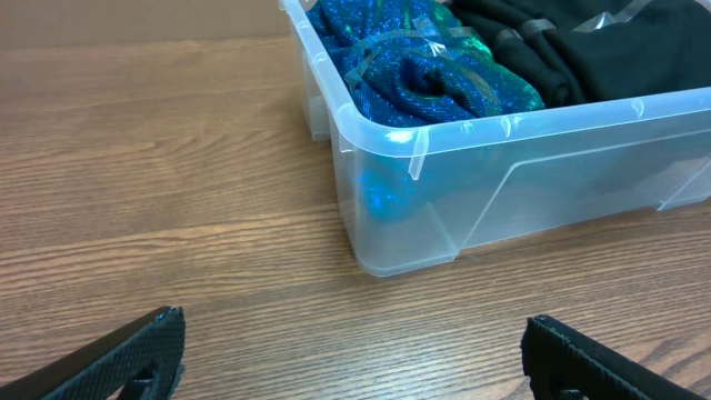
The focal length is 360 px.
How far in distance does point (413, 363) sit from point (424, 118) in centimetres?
14.7

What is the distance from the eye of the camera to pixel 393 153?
154 mm

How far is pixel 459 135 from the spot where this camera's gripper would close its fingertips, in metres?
0.10

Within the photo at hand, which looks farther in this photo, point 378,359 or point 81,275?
point 81,275

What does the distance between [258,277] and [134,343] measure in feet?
0.60

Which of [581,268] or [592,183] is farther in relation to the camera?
[581,268]

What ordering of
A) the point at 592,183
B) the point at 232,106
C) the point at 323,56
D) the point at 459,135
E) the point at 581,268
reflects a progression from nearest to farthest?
the point at 459,135
the point at 323,56
the point at 592,183
the point at 581,268
the point at 232,106

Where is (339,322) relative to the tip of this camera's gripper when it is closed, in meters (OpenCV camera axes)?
(-0.011, 0.045, 0.138)

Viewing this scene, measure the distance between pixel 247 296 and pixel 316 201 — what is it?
0.324ft

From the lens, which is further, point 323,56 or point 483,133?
point 323,56

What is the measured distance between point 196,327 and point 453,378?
0.16 m

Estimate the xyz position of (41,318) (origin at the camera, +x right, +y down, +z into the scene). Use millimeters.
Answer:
(-201, 74, 227)

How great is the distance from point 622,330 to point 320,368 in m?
0.20

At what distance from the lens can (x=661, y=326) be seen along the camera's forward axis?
240 millimetres

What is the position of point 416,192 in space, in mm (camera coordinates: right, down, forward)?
(31, -4, 189)

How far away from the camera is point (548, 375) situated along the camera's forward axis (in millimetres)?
84

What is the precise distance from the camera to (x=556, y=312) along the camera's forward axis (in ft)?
0.80

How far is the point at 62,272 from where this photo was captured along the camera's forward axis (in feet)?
0.82

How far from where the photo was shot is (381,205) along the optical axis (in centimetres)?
19.4

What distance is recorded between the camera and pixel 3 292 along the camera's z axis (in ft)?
0.78

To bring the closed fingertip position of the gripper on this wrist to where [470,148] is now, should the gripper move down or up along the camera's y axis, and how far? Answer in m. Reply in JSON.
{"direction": "up", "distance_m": 0.057}

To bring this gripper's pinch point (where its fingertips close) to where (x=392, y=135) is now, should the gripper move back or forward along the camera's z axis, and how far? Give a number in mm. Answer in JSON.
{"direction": "forward", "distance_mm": 58}

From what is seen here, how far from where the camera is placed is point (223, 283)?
249 millimetres

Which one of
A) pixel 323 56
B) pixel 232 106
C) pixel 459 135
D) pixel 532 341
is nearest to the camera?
pixel 532 341

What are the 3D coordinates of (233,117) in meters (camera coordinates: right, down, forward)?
(-0.135, -0.092, 0.392)

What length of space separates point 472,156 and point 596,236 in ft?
0.62

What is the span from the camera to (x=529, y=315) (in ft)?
0.80
